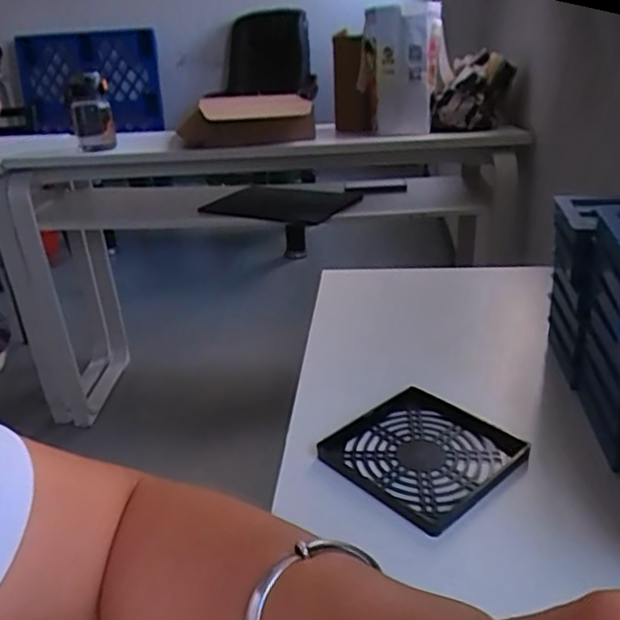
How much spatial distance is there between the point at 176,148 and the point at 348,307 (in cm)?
79.1

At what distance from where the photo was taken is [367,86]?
3.892ft

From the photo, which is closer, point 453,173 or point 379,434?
point 379,434

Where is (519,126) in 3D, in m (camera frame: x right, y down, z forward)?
(0.377, -0.330, 1.093)

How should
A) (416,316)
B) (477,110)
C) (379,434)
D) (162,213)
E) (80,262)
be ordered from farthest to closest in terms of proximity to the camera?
(80,262)
(162,213)
(477,110)
(416,316)
(379,434)

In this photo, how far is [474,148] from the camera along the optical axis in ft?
3.886

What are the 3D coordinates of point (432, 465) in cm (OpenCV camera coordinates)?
(7.7, 9.7, 37.9)

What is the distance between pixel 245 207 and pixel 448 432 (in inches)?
41.60

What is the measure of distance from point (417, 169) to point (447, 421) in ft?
3.527

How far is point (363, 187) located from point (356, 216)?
136 mm

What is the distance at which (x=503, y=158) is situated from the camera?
1.126m

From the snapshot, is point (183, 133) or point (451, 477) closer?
point (451, 477)

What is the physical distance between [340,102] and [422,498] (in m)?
1.044

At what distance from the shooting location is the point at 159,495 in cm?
29.9

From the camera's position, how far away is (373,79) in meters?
1.169

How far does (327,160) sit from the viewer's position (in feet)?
4.366

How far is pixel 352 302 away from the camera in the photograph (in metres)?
0.657

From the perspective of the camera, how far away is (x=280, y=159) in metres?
1.329

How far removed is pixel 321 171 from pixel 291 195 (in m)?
0.094

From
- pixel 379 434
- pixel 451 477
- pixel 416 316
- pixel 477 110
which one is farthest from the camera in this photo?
pixel 477 110

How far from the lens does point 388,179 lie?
1.495 metres

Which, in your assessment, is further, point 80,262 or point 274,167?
point 80,262

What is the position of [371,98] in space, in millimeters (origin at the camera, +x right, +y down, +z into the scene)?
(124, -427, 1228)
